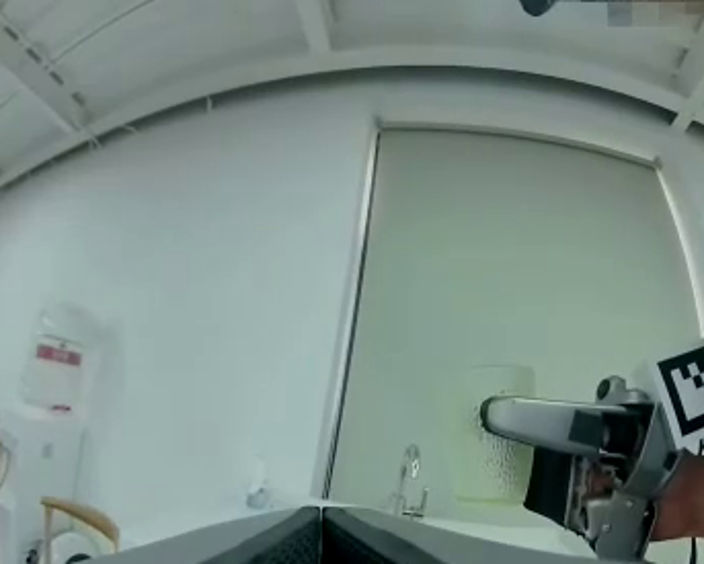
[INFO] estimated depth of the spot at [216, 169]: 1476 mm
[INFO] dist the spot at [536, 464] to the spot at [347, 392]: 902 mm
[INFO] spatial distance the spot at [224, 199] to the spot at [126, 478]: 1265 mm
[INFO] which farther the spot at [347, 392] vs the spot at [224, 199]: the spot at [224, 199]
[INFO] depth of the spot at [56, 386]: 895 mm
